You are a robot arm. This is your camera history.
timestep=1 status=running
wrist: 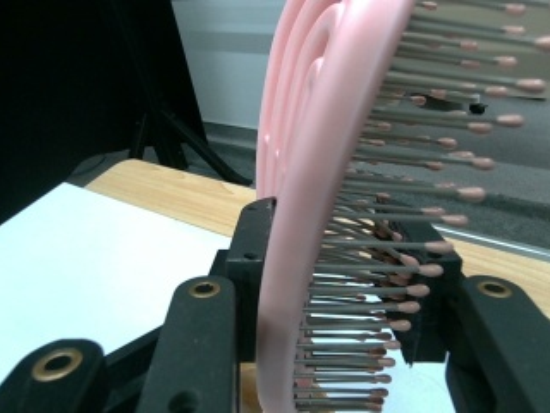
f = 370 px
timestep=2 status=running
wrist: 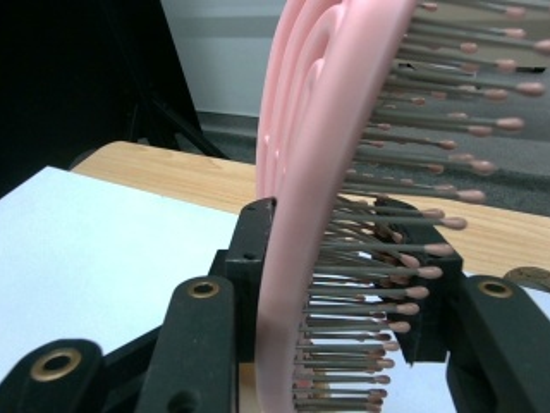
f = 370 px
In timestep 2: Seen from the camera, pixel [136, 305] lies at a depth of 29.9 cm.
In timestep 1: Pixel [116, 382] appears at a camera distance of 6.3 cm.
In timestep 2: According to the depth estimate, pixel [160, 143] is 156.5 cm from the camera.
